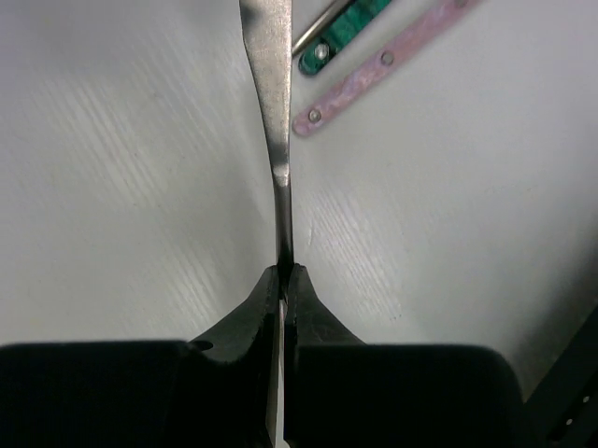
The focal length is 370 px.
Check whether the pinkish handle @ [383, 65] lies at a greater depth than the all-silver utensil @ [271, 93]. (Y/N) Y
